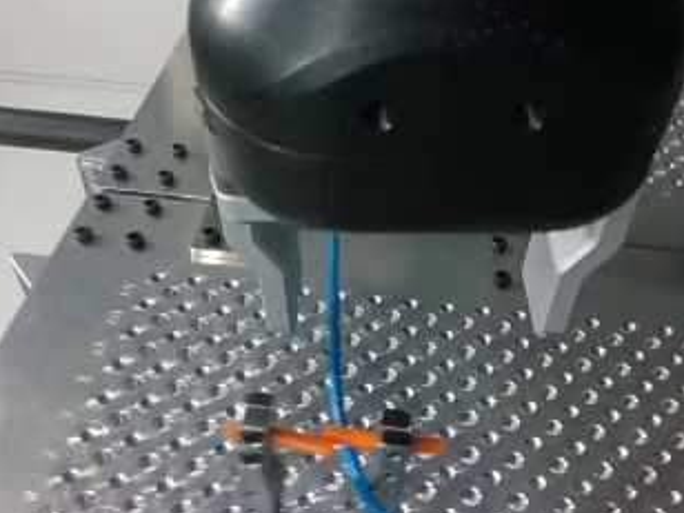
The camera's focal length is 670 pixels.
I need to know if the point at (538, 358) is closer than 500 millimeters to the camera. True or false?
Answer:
True
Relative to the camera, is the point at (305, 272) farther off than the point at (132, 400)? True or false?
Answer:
True
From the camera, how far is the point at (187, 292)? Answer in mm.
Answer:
About 368 millimeters
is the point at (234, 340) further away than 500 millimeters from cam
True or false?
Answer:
False
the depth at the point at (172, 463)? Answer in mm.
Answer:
About 293 millimeters
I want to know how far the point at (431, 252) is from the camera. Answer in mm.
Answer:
About 400 millimeters
